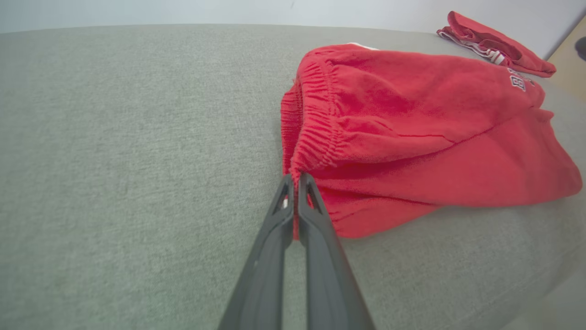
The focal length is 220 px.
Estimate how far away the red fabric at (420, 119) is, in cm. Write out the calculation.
Physical size ≈ 12.2 cm
Edge pixels: (408, 52), (438, 207)
Apparent size = √((438 - 408)² + (207 - 52)²) = 158 px
Depth = focal length · physical size / apparent size = 220 · 12.2 / 158 = 17.0 cm
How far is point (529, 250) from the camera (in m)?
0.170
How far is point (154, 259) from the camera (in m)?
0.123
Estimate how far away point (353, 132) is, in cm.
13.1
